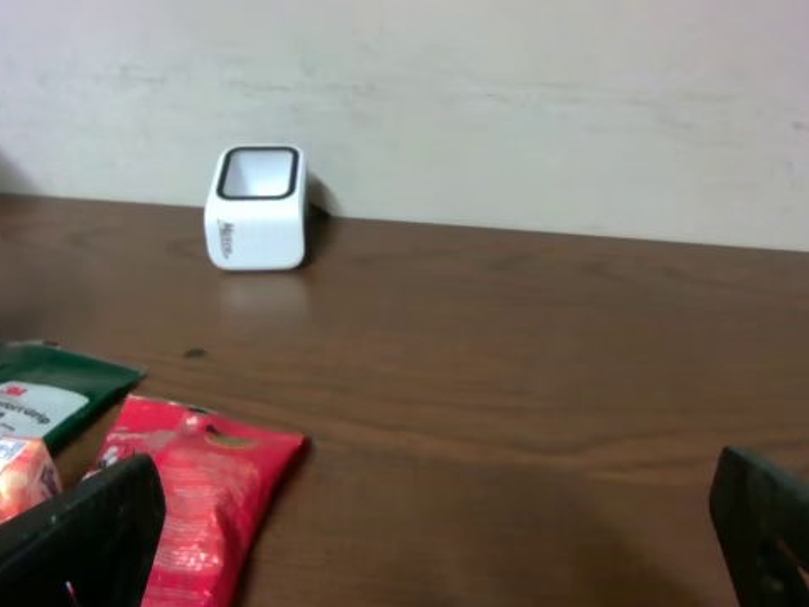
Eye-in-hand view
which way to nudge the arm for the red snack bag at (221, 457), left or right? left
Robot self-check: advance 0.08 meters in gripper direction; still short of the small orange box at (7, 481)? yes
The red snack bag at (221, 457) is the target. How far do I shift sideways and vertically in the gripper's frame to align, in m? left: 0.104 meters, down: 0.114 meters
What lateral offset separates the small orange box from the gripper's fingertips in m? left: 0.185 meters
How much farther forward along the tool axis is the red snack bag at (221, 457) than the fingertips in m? approximately 0.144 meters
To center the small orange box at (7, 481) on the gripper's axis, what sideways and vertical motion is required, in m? left: 0.185 meters, down: 0.099 meters
